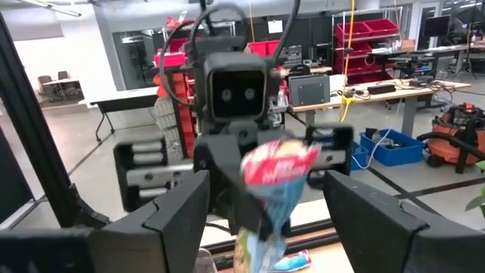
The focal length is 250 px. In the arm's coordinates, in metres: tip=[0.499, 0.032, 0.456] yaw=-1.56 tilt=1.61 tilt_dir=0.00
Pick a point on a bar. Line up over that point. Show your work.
Bar: at (276, 171)
Going straight down, the gripper lands at: (267, 179)
Offset right in the image ~ 0.004 m
Offset up in the image ~ -0.003 m
Image right, in the arm's axes = (cos(yaw), sin(yaw)) = (cos(-1.56), sin(-1.56)) = (0.011, -1.000)
Image up, in the arm's axes = (-sin(yaw), cos(yaw)) = (1.000, 0.011)
Move = offset right * image right + offset up * image up = 0.004 * (0.011, -1.000) + (-0.003) * (1.000, 0.011) = (-0.003, -0.004) m
Goal = tip + move = (0.499, 0.032) + (-0.003, -0.004) = (0.496, 0.028) m
Length of the move = sqrt((-0.003)**2 + (-0.004)**2) = 0.005 m
Lined up to begin with (within 0.02 m)? 0.005 < 0.02, so yes
